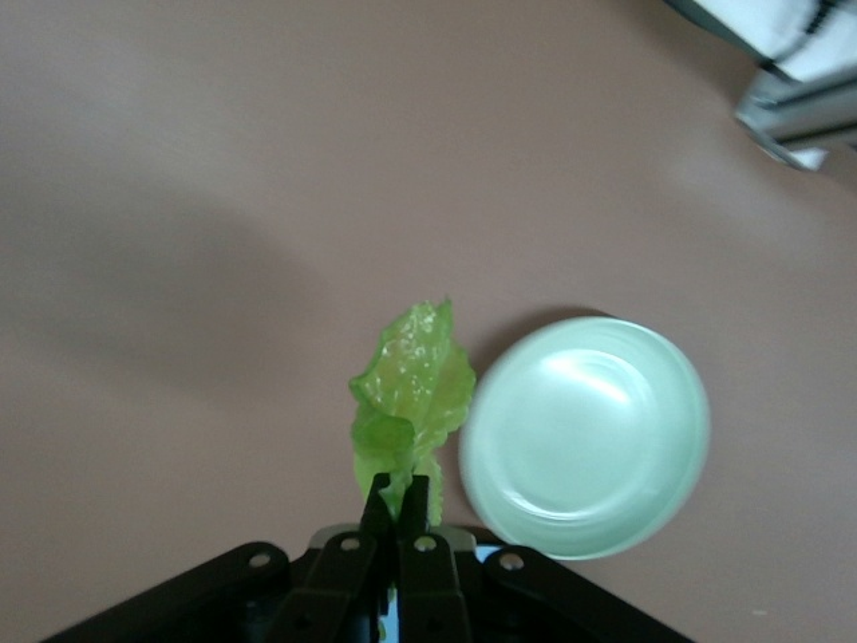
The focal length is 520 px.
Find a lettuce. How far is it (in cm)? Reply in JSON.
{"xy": [411, 394], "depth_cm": 17.4}
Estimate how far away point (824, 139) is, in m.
0.360
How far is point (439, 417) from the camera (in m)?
0.180
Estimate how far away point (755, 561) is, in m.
0.480
